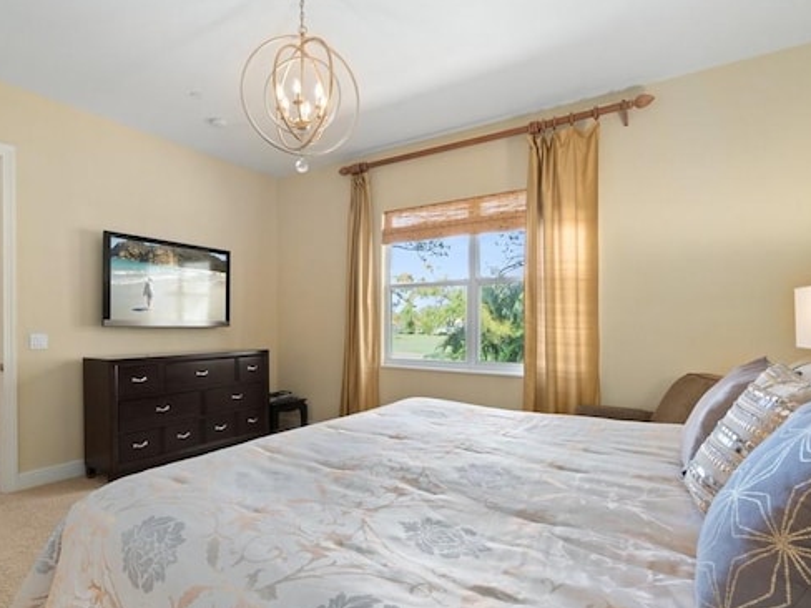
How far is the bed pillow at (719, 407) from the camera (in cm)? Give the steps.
Endpoints: (766, 356), (681, 464)
True span ≈ 45.1 cm
Span in pixels = √((766 - 681)² + (464 - 356)²) = 137 px
Focal length ≈ 470 px
Depth = focal length · true span / span in pixels = 470 · 45.1 / 137 = 154.7 cm
